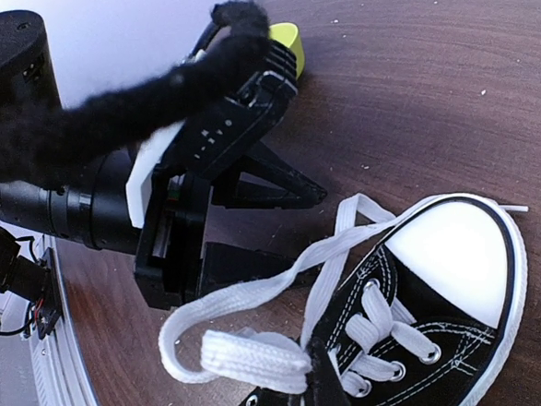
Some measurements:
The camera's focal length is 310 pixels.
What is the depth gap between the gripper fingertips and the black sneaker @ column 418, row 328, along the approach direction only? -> Approx. 0.7 inches.
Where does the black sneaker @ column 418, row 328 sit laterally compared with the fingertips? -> 1.9 inches right.
